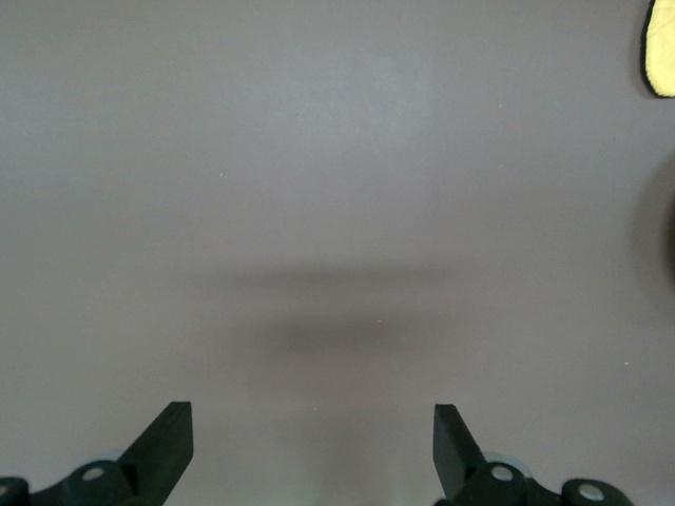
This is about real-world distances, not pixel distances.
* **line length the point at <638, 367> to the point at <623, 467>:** 16 centimeters
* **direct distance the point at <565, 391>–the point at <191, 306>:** 55 centimeters
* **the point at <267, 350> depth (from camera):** 58 centimeters
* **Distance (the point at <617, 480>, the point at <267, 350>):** 57 centimeters
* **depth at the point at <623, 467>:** 62 centimeters
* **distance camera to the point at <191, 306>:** 57 centimeters
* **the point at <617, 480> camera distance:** 62 centimeters
